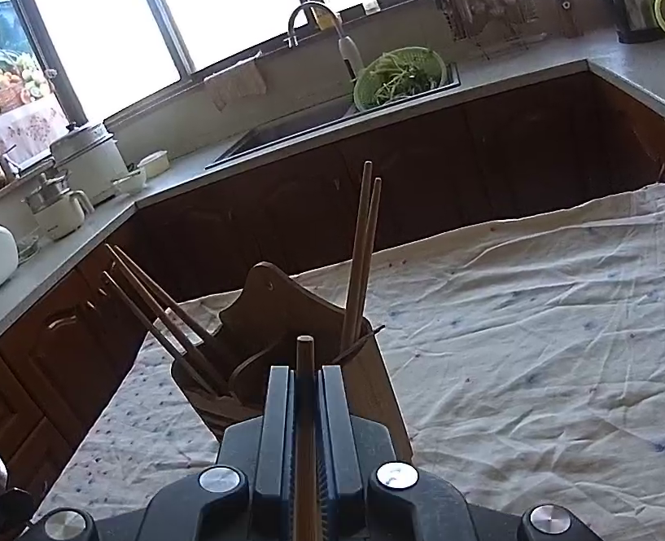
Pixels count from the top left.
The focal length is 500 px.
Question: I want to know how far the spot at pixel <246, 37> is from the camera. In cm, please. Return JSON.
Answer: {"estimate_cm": 193.3}

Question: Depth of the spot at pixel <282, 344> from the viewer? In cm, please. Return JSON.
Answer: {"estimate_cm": 35.1}

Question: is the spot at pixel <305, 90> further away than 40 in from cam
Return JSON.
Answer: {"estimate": true}

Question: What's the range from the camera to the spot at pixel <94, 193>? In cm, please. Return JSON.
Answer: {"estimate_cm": 171.8}

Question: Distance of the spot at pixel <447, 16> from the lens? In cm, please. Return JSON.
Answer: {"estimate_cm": 140.7}

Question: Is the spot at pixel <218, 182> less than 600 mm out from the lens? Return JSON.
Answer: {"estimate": false}

